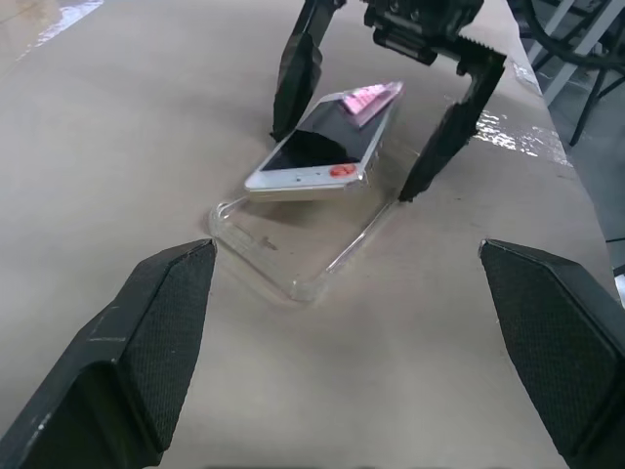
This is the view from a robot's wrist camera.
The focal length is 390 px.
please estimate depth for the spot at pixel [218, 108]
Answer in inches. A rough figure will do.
9 in

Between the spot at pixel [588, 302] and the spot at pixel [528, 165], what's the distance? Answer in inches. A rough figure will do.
8 in

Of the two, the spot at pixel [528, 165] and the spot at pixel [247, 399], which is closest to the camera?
the spot at pixel [247, 399]

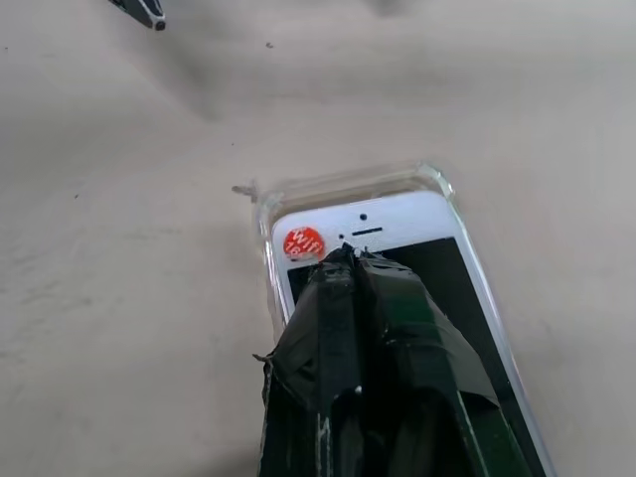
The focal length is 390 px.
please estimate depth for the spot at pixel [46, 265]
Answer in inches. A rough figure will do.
4 in

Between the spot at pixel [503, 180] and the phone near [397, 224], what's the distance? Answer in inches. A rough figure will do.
2 in

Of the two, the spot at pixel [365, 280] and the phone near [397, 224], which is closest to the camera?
the spot at pixel [365, 280]

